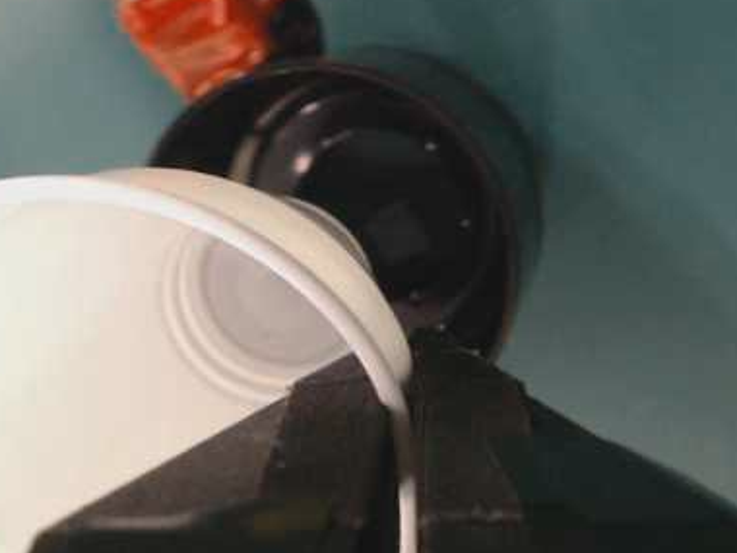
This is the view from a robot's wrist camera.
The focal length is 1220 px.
What's the camera's distance to the spot at pixel (14, 480) (metres)? Answer in JSON. -> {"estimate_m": 0.152}
At what distance from the camera does the spot at pixel (608, 99) appear (metres)? Answer in JSON. -> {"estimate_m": 0.265}
Give the 3D distance separating the spot at pixel (350, 125) and the spot at pixel (0, 511). I need it in metres. Answer in JSON. -> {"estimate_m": 0.122}
At what distance from the camera does the spot at pixel (247, 468) appear (metres)? Answer in JSON. -> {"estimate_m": 0.082}
When you look at this picture and think about how far things are from the camera, which would you say is nearer, the spot at pixel (0, 511) or the spot at pixel (553, 140)? Answer in JSON. -> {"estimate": "spot at pixel (0, 511)"}
What's the as-the-crow-flies distance from the spot at pixel (247, 468) to the spot at pixel (608, 99) (metres)? Answer in JSON. -> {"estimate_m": 0.200}
Taking depth into account, what's the distance between the spot at pixel (14, 480) and the spot at pixel (35, 134) (metres)? Answer in JSON. -> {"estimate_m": 0.161}
What's the distance from my viewpoint to the spot at pixel (35, 134) (metres)? Answer in JSON. -> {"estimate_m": 0.298}
